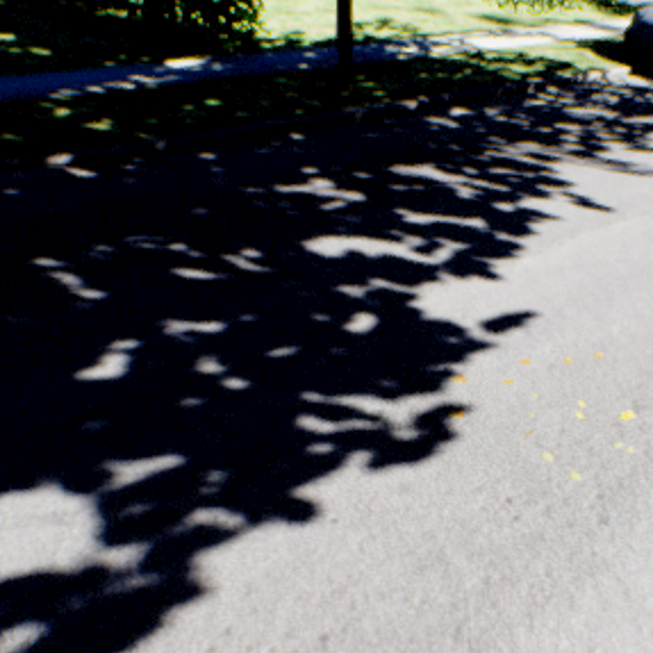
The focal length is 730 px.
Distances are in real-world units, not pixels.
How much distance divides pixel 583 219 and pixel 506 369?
3.49 m

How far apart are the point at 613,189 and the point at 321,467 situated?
21.3 feet

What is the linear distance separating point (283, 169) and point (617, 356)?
5065 mm

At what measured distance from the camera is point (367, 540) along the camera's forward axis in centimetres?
442

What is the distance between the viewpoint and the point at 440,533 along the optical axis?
445 cm

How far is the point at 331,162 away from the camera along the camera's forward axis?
389 inches

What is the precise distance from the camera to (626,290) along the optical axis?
23.5ft

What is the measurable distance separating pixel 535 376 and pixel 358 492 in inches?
79.2

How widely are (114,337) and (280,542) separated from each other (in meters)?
2.64

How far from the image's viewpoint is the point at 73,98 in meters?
11.1

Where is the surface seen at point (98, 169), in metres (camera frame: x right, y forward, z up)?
(-2.47, 9.42, 1.70)

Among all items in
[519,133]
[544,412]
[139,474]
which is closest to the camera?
[139,474]

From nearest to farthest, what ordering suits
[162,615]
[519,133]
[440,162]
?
[162,615], [440,162], [519,133]

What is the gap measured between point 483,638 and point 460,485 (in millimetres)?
1227

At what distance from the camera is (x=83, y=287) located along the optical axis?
23.1 ft

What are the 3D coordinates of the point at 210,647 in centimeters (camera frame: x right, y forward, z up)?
(-60, 382, -169)

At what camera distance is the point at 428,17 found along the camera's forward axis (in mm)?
17897

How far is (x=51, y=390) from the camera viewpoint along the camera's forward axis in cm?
577

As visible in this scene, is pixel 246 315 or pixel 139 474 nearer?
pixel 139 474

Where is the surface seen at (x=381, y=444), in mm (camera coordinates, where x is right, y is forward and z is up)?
(405, 5184, -859)

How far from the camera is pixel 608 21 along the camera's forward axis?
1862 centimetres

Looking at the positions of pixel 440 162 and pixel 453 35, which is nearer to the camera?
pixel 440 162

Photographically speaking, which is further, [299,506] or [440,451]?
[440,451]
